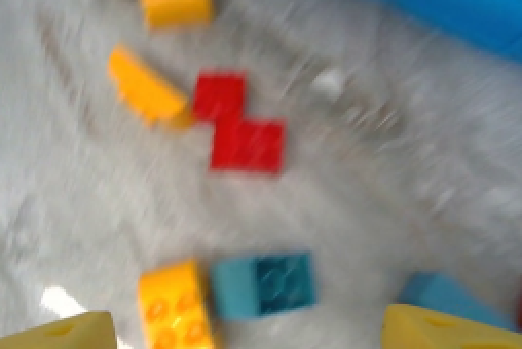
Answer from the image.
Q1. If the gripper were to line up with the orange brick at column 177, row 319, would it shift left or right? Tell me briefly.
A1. The orange brick at column 177, row 319? left.

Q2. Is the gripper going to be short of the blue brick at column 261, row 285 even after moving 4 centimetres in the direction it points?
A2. yes

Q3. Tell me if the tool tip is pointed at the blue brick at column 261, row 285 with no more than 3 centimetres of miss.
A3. no

